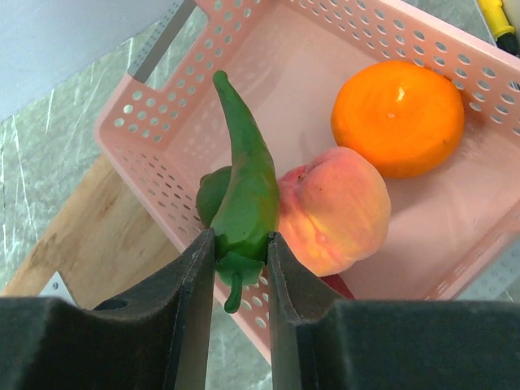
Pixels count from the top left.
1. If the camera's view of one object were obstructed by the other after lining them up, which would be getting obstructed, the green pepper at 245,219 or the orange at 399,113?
The orange.
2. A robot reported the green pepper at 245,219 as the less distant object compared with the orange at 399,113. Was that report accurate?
Yes.
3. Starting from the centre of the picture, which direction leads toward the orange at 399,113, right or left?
Right.
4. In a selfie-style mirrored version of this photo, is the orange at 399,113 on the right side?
No.
